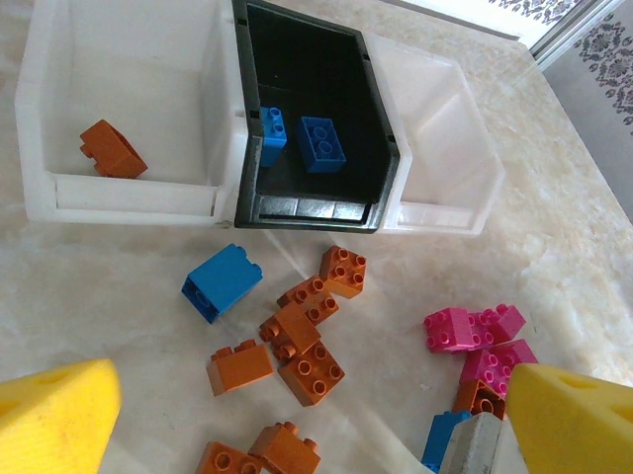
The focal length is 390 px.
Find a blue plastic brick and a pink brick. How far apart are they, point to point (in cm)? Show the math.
Blue plastic brick: at (219, 283), depth ~ 24.6 cm
Pink brick: at (449, 333), depth ~ 31.3 cm
Offset in the image plane ~ 17.7 cm
Depth offset = 31.3 - 24.6 = 6.7 cm
Straight-line distance = sqrt(offset in the image plane**2 + depth offset**2) = sqrt(17.7**2 + 6.7**2) = 18.9 cm
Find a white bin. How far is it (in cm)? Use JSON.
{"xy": [150, 66], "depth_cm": 33.3}
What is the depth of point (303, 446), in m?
0.225
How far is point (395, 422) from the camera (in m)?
0.290
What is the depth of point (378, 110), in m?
0.313
